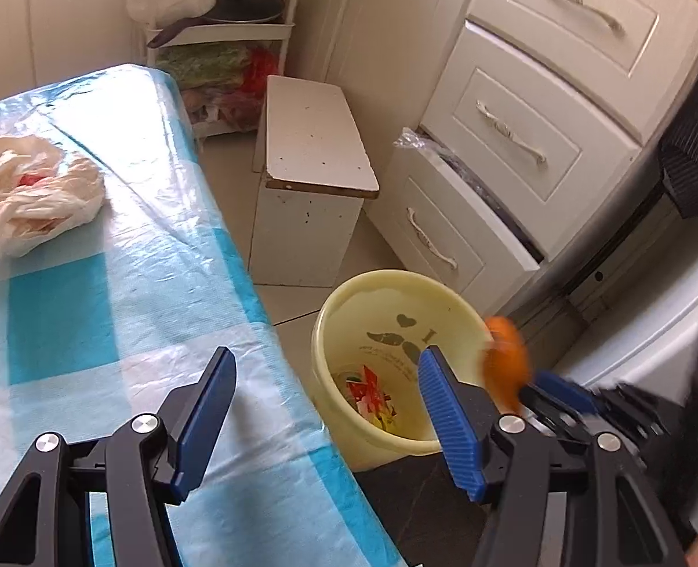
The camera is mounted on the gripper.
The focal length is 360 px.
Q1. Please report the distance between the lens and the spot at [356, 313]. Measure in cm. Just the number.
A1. 45.5

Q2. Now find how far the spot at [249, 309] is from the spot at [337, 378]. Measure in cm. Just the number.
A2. 40.5

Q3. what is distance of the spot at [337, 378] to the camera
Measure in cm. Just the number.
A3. 52.8

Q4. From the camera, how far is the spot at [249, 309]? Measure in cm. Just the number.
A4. 14.6

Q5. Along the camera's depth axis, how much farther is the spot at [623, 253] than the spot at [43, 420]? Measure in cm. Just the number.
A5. 67.1

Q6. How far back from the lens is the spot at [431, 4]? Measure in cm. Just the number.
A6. 45.8

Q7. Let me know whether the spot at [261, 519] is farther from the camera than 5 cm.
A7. Yes

